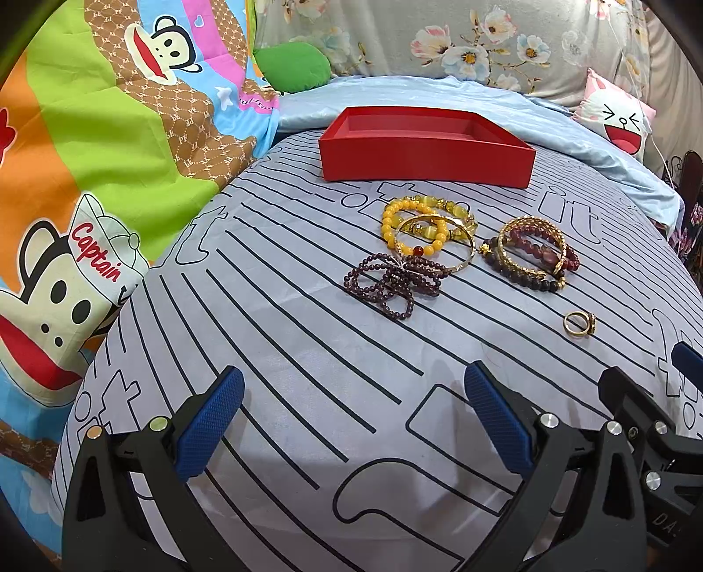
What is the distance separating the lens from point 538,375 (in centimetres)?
11.5

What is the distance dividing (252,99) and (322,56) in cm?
66.2

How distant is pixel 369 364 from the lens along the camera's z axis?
13.4 centimetres

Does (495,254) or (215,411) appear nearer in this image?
(215,411)

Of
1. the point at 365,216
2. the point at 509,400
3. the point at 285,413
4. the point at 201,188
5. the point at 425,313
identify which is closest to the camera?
the point at 509,400

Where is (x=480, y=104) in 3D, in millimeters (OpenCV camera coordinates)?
(344, -485, 545)

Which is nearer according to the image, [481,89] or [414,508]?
[414,508]

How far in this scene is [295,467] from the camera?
3.87 inches

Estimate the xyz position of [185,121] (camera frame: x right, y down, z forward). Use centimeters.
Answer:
(-24.0, -23.6, 28.1)

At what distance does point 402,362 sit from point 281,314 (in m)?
0.078

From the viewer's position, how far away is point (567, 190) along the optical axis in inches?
10.26

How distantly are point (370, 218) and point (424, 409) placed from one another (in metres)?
0.163

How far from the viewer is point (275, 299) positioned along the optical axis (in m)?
0.170

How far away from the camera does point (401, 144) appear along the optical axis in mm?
243

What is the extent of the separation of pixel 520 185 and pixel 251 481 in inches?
13.95

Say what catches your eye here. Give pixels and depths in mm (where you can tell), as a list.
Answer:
- yellow bead bracelets [418,228]
- striped bed cover [273,335]: 151 mm
- thin gold bangle [444,244]

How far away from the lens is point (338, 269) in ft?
0.609

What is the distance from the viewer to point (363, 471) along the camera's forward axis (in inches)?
3.80
